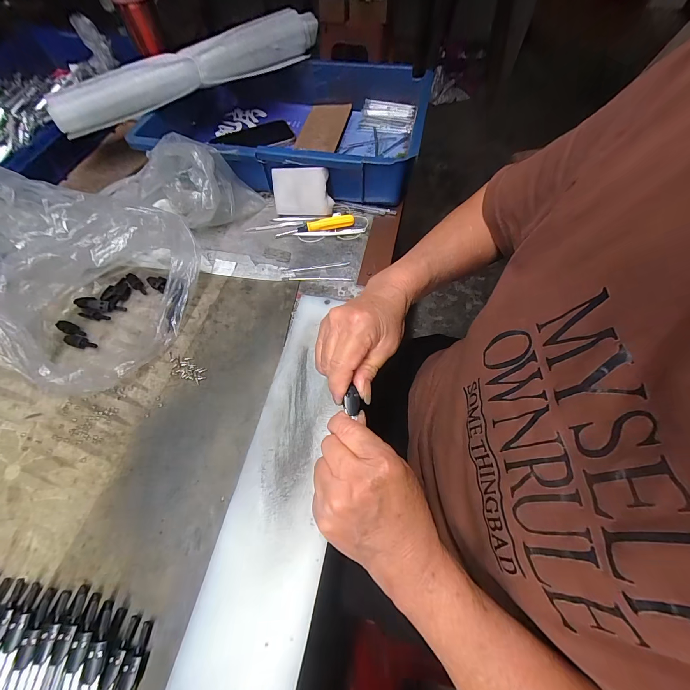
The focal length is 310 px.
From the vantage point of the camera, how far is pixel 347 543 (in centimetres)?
20.3

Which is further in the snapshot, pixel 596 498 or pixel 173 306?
pixel 173 306

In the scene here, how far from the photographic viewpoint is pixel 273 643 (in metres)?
0.233

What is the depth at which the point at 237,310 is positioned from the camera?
1.277 ft

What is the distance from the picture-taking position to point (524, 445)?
194mm

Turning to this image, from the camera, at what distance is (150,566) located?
0.266 meters

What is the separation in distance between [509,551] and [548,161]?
0.937ft

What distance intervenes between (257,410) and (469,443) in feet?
0.688

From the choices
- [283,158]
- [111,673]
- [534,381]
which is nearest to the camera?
[534,381]

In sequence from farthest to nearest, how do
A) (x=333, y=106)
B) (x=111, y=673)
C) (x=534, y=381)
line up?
(x=333, y=106)
(x=111, y=673)
(x=534, y=381)

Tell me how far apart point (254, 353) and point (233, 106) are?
52.7cm

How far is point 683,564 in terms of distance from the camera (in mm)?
120

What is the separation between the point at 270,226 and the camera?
1.512 ft

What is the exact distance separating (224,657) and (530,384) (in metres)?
0.299

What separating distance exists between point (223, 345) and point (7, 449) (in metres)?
0.230

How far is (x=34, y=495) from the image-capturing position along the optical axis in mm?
292

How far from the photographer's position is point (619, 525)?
143 millimetres

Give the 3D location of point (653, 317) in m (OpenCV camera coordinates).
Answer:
(0.143, -0.013, 0.143)

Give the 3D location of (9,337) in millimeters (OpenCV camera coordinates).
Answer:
(-298, -6, 272)

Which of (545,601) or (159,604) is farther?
(159,604)

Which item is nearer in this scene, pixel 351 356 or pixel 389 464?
pixel 389 464

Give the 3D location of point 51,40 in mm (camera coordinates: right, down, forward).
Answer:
(-561, -581, 585)

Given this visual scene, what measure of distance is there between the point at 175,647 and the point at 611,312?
1.239ft
